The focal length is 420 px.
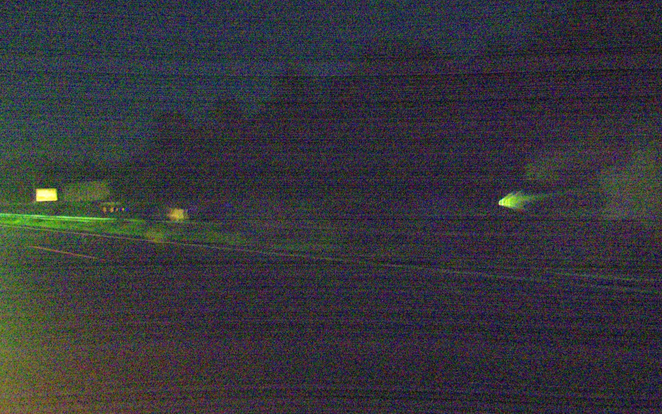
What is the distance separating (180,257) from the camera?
1153 centimetres

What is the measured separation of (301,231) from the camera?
14.7m

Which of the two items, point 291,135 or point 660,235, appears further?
point 291,135

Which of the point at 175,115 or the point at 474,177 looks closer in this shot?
the point at 474,177

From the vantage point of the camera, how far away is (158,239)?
1812 centimetres

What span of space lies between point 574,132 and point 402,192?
1332 centimetres

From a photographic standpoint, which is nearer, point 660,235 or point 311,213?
point 660,235

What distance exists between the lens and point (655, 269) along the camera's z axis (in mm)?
8683

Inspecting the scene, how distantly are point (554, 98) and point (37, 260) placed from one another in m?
32.4

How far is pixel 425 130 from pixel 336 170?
10.8m

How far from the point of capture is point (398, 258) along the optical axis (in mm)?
11534

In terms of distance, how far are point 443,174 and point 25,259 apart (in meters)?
31.1

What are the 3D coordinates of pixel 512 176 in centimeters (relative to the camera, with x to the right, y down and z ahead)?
(1363, -225, 3303)

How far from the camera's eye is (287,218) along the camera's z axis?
1552cm

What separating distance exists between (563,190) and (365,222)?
73.5 ft

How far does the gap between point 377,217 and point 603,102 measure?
24.5m

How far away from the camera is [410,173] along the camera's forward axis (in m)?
37.2

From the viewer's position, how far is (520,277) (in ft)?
27.7

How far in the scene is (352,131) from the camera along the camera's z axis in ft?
131

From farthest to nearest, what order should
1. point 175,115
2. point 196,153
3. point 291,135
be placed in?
point 175,115
point 196,153
point 291,135

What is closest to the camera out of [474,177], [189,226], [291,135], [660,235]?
[660,235]

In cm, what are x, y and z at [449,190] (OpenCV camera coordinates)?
(993, -136, 3641)

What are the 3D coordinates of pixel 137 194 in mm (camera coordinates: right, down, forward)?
(-33195, -2074, 69808)
